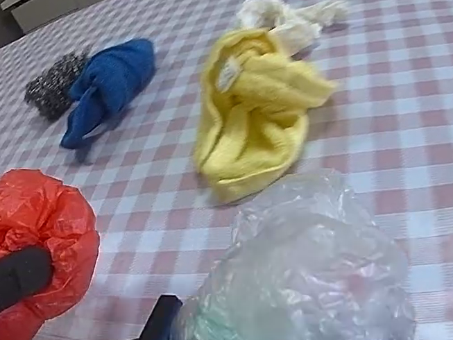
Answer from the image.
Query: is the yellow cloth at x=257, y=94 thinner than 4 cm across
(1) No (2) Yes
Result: 1
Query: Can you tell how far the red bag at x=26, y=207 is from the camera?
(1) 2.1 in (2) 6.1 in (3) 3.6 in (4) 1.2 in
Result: 2
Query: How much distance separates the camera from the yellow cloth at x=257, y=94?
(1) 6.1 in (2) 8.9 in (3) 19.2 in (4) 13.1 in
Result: 2
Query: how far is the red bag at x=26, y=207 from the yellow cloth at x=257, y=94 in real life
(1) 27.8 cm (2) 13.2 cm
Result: 2
